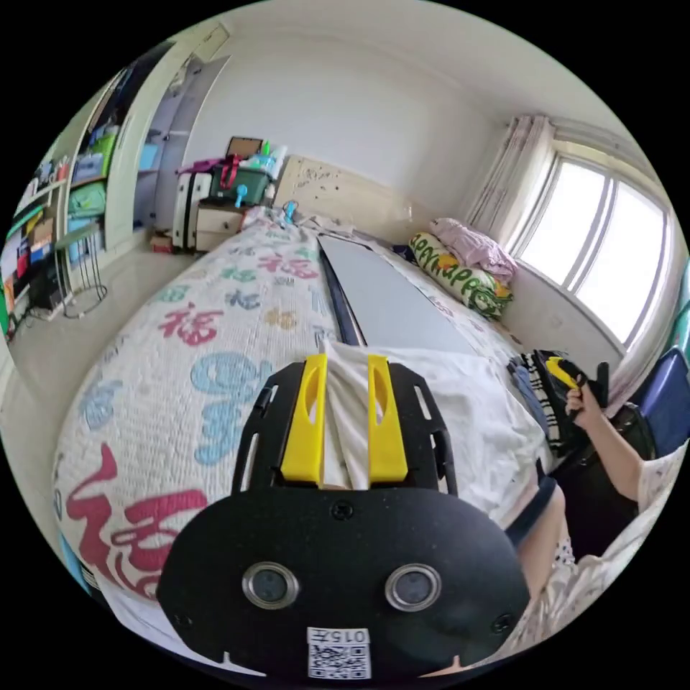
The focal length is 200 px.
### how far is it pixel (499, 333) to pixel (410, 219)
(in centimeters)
211.2 centimeters

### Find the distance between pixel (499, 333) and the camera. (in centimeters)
161.9 centimeters

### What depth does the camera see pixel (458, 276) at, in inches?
68.9 inches

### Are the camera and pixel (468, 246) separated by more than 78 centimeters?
yes

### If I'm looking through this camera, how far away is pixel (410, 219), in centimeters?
257.3 centimeters

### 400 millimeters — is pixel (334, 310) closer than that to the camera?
no

